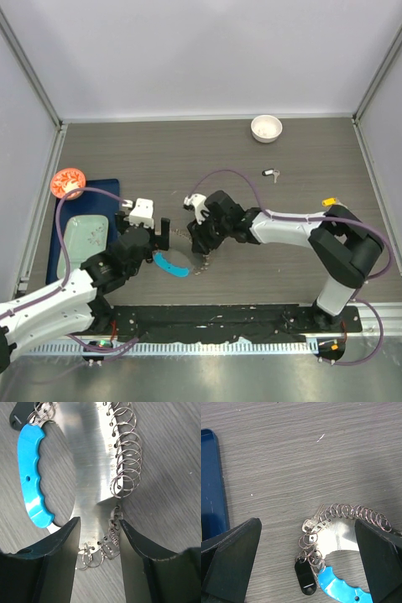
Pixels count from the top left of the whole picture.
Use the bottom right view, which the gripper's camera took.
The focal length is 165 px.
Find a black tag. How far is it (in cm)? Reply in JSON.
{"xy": [305, 578], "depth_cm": 22.3}
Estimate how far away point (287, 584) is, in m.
0.227
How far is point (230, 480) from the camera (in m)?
0.278
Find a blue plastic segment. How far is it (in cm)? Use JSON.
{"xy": [338, 586], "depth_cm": 22.0}
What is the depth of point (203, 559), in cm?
7.0
